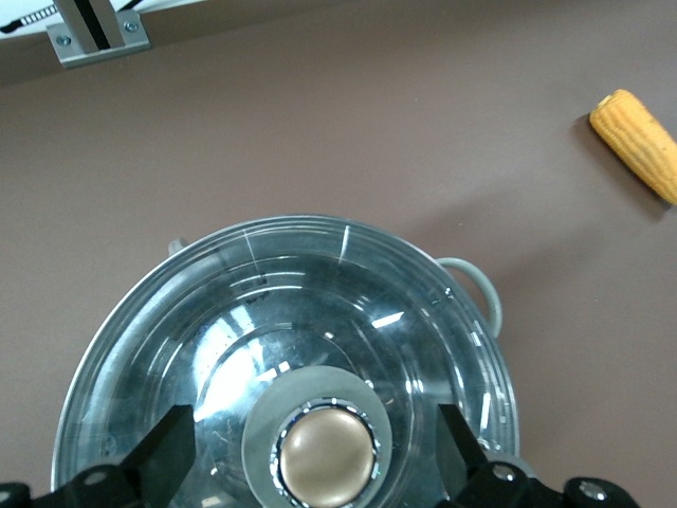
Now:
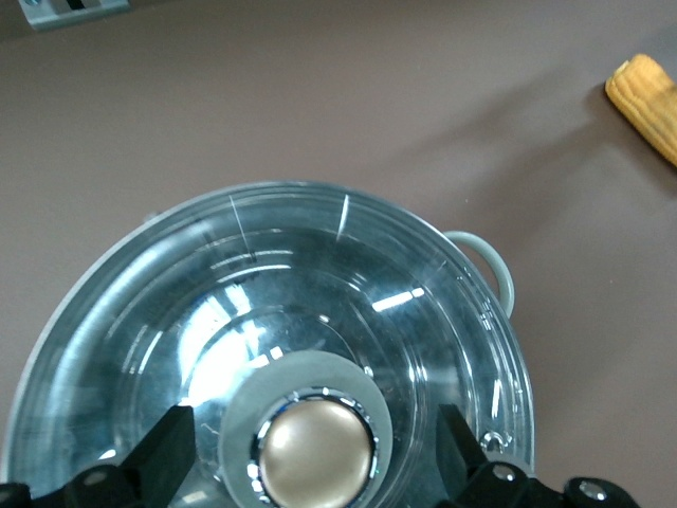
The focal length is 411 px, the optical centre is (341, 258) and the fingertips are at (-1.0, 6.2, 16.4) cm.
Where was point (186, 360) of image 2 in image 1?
[202, 373]
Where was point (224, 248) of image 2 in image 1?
[238, 272]
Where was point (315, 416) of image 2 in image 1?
[326, 422]
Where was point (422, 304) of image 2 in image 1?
[418, 324]
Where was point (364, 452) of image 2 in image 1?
[368, 453]
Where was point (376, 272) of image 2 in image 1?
[378, 295]
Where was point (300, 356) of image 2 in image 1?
[311, 370]
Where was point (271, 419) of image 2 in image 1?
[287, 426]
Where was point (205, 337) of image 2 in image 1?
[219, 351]
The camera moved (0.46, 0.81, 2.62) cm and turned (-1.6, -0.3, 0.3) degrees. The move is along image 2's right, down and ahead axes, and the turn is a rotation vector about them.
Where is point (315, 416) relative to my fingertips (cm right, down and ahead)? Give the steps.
In image 1: (326, 422)
Lens distortion: small
With the camera's turn undone = (326, 422) rotated by (1.6, 0.3, -0.3) degrees = (329, 409)
Parallax in x = 329 - 315 = 14 px
Pixels from centre = 329 - 341 = -12 px
Depth = (focal length · move right - pixels from centre · move ahead) / parallax = (411 · 0.46 - (-12) · 2.62) / 14 = (189.06 - (-31.44)) / 14 = 220.5 / 14 = 15.8 cm
Right of the camera = (x - centre x) · depth / focal length = (315 - 341) · 15.8 / 411 = -1.0 cm
Down from the camera = (y - centre y) · depth / focal length = (416 - 258) · 15.8 / 411 = 6.1 cm
Offset = (right, down, depth) - fingertips = (-1.0, 6.1, 15.8) - (-1.0, 6.2, 16.4) = (0.0, -0.1, -0.6) cm
Between the fingers? yes
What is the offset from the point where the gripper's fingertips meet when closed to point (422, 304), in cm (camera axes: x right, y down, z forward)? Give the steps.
In image 1: (418, 324)
Lens distortion: small
With the camera's turn undone = (418, 324) rotated by (1.6, 0.3, -0.3) degrees = (420, 312)
Parallax in y = 312 - 304 = 8 px, too small to triangulate
Depth by eye ≈ 23.3 cm
Right of the camera = (x - centre x) · depth / focal length = (422 - 341) · 23.3 / 411 = 4.6 cm
Down from the camera = (y - centre y) · depth / focal length = (304 - 258) · 23.3 / 411 = 2.6 cm
Offset = (right, down, depth) - fingertips = (4.6, 2.6, 23.3) - (-1.0, 6.2, 16.4) = (5.6, -3.6, 6.9) cm
Between the fingers? no
